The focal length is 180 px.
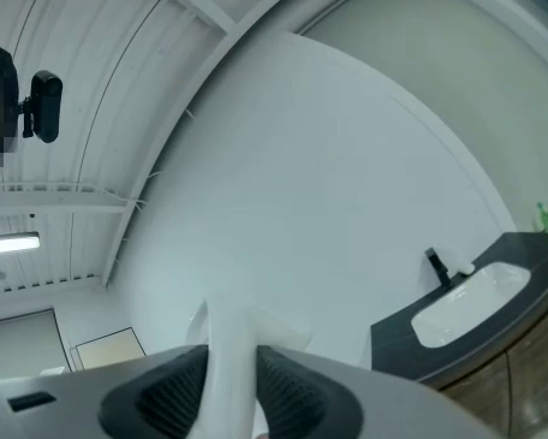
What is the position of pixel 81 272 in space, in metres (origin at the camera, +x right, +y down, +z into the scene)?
(-2.780, 0.664, 1.641)

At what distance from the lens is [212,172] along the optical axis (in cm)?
122.3

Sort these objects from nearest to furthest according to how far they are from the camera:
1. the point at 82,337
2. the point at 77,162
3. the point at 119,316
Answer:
the point at 77,162
the point at 82,337
the point at 119,316

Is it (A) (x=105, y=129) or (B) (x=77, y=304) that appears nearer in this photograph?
(A) (x=105, y=129)

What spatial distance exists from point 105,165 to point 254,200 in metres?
1.42

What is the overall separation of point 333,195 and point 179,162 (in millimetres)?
1222

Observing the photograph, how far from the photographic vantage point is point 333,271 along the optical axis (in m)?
0.86

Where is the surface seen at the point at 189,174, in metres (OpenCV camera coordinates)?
(-0.646, -0.368, 1.322)

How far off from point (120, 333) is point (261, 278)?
2.40 meters

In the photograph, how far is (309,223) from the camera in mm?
929

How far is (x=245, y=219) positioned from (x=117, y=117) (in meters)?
1.32

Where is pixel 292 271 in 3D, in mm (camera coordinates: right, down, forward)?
(104, 269, 941)

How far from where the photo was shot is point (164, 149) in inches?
59.19

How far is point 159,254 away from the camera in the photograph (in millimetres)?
1458

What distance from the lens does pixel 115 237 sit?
159.5cm

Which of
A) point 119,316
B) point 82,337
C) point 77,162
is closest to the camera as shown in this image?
point 77,162

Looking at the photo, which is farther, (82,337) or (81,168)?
(82,337)

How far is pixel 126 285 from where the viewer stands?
178.5 centimetres

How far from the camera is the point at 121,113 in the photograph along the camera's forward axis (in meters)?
1.04

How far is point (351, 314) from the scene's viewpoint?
2.615ft

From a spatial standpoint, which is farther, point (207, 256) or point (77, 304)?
point (77, 304)

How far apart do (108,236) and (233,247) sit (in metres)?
1.91

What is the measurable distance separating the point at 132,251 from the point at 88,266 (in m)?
1.01
